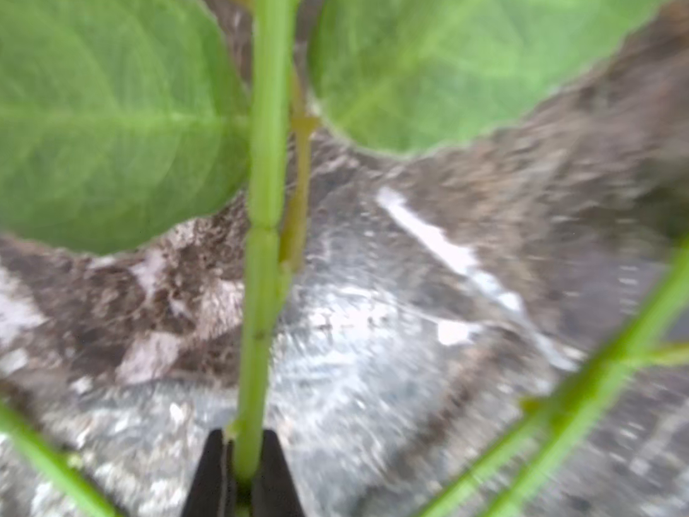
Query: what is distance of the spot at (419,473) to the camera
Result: 135 millimetres.
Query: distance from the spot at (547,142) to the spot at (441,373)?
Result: 60 millimetres.
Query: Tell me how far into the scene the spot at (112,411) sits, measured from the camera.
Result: 102 millimetres.
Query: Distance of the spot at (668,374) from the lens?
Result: 146 millimetres.
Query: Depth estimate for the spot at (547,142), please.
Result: 110 millimetres.
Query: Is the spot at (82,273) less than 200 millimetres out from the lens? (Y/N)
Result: Y.
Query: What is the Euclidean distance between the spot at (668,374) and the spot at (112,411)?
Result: 152 millimetres.
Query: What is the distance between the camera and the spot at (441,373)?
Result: 125 millimetres.
